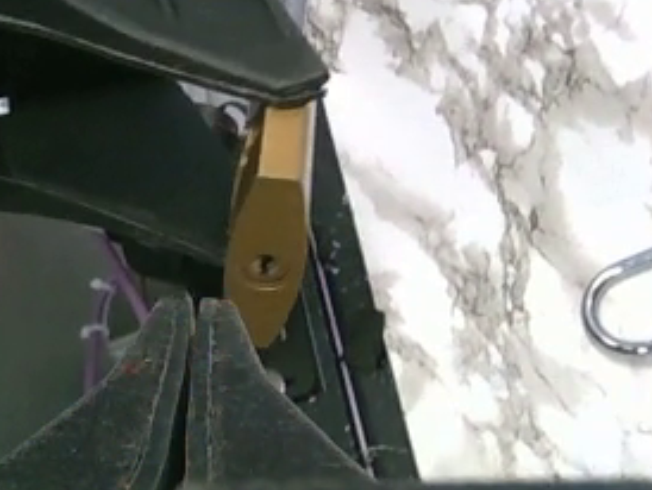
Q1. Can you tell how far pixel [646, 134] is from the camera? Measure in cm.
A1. 53.9 cm.

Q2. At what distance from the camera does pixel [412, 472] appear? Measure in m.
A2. 0.507 m.

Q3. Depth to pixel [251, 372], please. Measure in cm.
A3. 11.0 cm.

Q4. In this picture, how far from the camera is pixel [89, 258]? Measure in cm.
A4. 65.6 cm.

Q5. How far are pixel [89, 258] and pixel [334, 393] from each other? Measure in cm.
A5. 21.9 cm.

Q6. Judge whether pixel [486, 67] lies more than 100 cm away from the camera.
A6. Nope.

